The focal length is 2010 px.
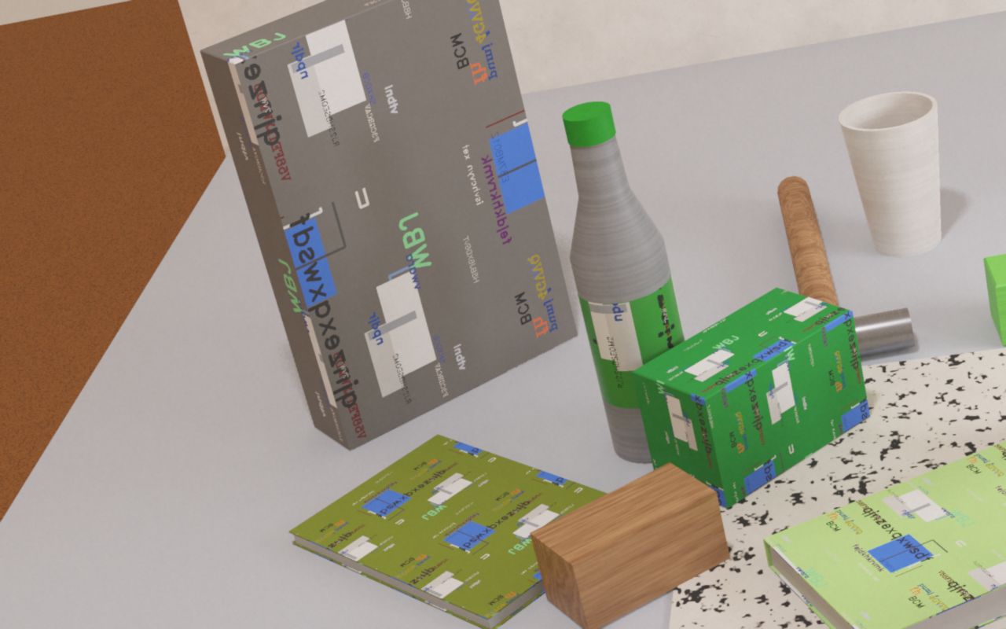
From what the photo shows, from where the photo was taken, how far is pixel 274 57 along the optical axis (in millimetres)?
1284

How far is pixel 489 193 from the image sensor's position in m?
1.398

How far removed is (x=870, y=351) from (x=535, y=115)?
0.648 m

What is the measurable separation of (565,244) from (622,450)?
362 millimetres

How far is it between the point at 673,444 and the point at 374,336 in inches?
9.88

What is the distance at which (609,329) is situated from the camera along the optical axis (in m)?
1.248

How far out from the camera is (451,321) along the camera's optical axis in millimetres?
1410

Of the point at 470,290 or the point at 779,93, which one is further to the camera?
the point at 779,93

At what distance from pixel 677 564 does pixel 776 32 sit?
0.881m

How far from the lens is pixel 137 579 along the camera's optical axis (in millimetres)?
1303

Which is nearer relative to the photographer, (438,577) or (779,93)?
(438,577)

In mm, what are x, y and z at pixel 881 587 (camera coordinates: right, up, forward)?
(203, -146, 1075)

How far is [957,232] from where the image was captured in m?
1.485

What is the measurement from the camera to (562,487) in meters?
1.265

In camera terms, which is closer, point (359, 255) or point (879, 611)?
point (879, 611)

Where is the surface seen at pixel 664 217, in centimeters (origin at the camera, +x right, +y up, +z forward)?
(13.1, 7.9, 162.9)

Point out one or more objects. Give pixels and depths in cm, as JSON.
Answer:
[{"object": "block", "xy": [630, 546], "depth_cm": 113.0}, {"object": "cup", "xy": [896, 169], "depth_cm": 143.0}]

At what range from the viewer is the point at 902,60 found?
5.976 feet
